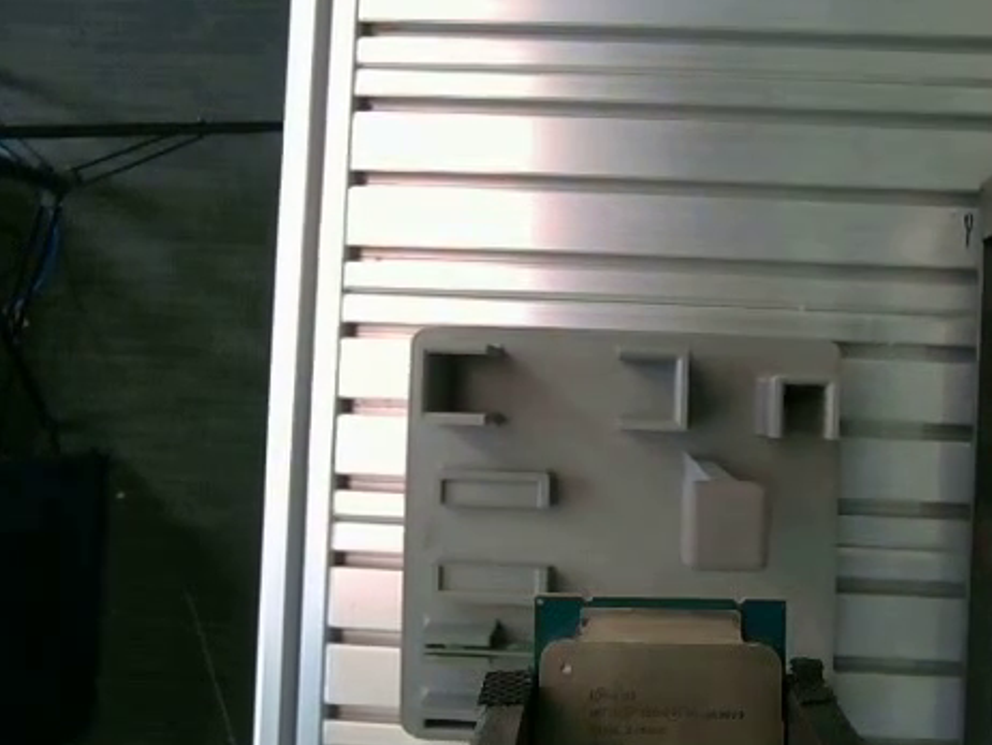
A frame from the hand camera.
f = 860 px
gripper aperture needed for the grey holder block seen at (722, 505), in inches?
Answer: 1.1
